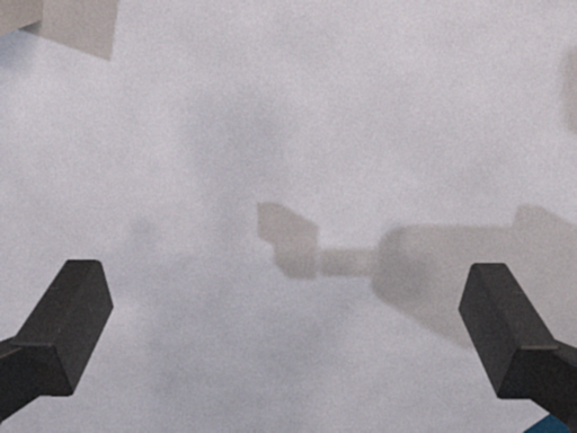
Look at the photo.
> what's the real distance the point at 294,109 to the point at 161,335
Round it.
Around 16 cm.
> I need to know: is the point at 294,109 nearer the camera than the point at 212,235 is? (Y/N)
Y.
> how far apart the point at 5,69 and the point at 212,235
Round it.
Around 11 cm.
> Quick one: depth of the point at 219,74? Round it.
Around 18 cm.
> What's the z-distance of the point at 191,182 from the camera? Round it.
Around 20 cm.
> Is the point at 5,69 nearer than 8.6 cm to the camera or not? (Y/N)
N.
> Please tell me the depth of the point at 161,335 as seen from the camera. Round it.
Around 26 cm.
> What's the depth to the point at 418,5? Round it.
Around 16 cm.
